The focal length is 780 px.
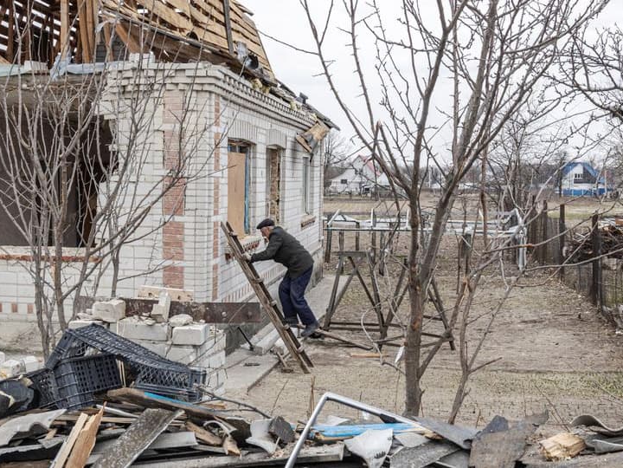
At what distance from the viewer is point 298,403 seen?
8.08 metres

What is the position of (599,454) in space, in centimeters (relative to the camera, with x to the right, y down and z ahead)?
(149, 114, 413)

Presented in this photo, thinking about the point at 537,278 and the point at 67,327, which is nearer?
the point at 67,327

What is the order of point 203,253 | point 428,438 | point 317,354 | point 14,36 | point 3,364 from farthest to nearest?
point 14,36, point 317,354, point 203,253, point 3,364, point 428,438

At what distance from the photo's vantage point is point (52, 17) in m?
14.7

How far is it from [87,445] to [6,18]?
11.6m

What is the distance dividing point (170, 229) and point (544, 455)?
590cm

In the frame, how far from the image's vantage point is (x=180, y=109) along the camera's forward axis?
354 inches

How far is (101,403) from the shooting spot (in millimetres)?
4776

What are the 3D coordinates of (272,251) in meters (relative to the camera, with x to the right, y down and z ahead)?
(-0.52, 0.24, 10.61)

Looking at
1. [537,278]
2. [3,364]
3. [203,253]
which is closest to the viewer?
[3,364]

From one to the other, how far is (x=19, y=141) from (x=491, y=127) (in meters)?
3.22

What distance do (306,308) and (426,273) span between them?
24.6ft

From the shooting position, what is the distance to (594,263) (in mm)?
14385

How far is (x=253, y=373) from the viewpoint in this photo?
910 centimetres

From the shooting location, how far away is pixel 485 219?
14.1ft

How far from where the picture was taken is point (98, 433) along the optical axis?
425cm

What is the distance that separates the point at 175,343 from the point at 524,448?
12.4 feet

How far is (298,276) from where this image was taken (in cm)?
1126

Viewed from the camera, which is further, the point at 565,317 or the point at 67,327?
the point at 565,317

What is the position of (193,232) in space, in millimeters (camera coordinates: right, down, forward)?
(-1383, -15, 9127)

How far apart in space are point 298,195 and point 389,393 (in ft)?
23.7

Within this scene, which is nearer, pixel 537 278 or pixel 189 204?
pixel 189 204
